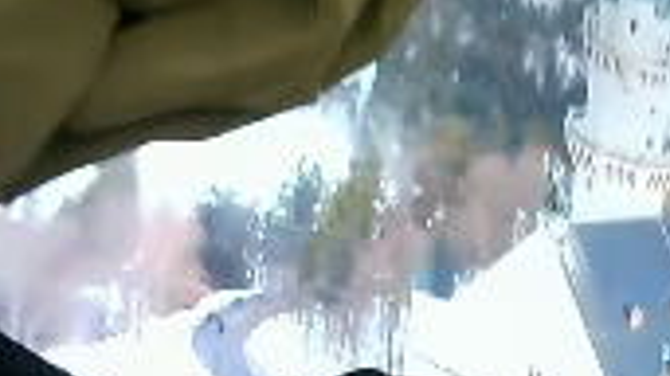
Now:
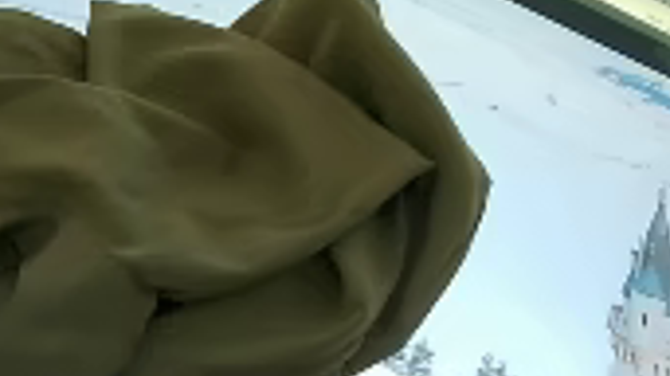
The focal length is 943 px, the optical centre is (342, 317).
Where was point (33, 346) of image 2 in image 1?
out of view
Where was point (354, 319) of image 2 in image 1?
[329, 23]
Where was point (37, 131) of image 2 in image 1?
out of view
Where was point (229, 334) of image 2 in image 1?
[198, 45]
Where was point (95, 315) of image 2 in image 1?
[54, 26]
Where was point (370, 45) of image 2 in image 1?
out of view
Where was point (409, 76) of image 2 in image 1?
out of view
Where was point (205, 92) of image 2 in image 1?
out of view
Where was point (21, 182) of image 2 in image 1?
out of view
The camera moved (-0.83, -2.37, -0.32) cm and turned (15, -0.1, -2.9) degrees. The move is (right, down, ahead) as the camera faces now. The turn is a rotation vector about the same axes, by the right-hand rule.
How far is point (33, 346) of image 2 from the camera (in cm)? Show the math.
Same point in image 1: out of view, so can't triangulate
Estimated depth ~ 45.1 cm
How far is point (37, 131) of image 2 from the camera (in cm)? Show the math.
Same point in image 1: out of view, so can't triangulate
Estimated depth ~ 50.4 cm
